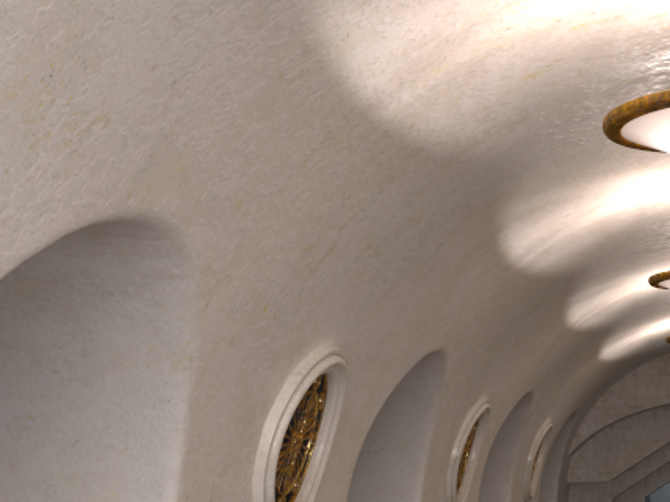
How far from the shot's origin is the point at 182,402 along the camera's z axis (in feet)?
21.5

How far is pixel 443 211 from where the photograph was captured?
8401mm

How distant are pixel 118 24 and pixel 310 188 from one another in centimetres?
231

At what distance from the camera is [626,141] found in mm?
5890

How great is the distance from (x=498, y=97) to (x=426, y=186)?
0.85 m

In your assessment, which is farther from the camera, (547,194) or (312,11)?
(547,194)

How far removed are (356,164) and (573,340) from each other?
10.3 meters

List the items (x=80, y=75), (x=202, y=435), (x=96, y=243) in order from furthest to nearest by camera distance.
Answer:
(x=202, y=435)
(x=96, y=243)
(x=80, y=75)

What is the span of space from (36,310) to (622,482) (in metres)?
20.9

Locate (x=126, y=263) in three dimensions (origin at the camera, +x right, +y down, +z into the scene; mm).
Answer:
(-885, 55, 5969)

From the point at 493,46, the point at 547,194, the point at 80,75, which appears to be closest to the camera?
the point at 80,75

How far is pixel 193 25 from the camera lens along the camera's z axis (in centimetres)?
466

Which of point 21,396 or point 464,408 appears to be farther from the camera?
point 464,408

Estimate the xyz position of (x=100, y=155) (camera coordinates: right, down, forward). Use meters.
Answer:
(-0.79, -0.32, 4.79)

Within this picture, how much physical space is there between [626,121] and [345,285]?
2.75 meters

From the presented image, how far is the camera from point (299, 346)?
7807 mm

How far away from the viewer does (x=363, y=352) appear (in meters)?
9.09

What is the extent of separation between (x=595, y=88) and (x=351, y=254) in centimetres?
162

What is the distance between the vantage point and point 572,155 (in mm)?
8788

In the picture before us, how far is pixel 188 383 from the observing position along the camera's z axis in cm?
653

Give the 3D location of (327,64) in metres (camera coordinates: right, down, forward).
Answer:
(-0.03, -0.75, 5.60)

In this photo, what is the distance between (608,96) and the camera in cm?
776

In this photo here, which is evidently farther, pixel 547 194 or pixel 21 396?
pixel 547 194
